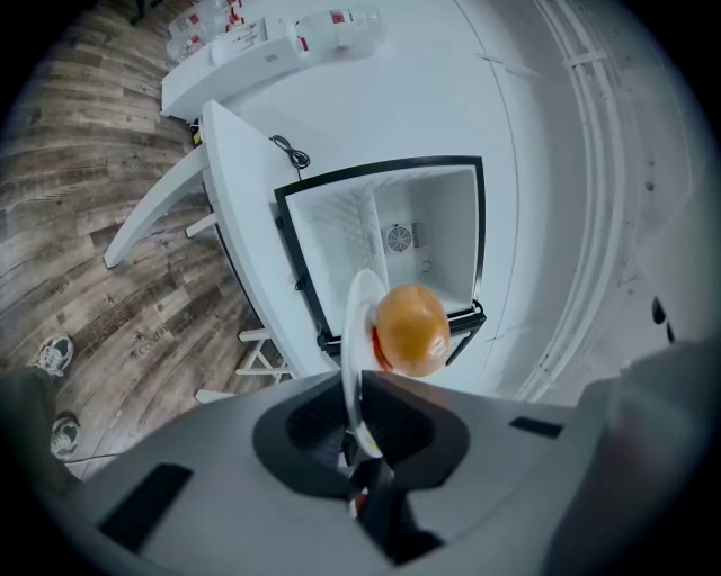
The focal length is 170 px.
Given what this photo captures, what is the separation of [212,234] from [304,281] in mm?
989

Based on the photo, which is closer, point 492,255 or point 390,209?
point 390,209

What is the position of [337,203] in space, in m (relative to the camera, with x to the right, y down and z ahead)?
(-0.072, -0.272, 0.503)

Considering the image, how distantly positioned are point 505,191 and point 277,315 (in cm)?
151.9

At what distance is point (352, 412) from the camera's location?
0.313 ft

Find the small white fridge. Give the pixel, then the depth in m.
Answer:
[388,243], 0.561 m

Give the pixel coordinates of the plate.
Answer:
(356, 327)

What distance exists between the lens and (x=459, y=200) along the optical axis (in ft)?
1.211

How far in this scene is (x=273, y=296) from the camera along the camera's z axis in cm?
29.5

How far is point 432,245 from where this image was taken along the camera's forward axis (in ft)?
1.894

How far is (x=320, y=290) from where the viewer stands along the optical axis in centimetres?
41.8

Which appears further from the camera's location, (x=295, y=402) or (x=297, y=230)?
(x=297, y=230)

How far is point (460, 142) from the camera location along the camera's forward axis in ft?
2.428

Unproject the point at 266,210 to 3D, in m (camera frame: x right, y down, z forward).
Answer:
(-0.197, -0.164, 0.313)

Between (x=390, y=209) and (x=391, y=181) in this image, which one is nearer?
(x=391, y=181)

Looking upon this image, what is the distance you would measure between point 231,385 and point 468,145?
6.759 ft

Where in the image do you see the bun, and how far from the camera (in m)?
[411,330], 0.122 m

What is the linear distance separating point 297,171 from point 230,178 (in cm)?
40.6

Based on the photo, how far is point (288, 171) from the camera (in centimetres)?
45.7

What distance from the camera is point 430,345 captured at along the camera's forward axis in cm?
12.0
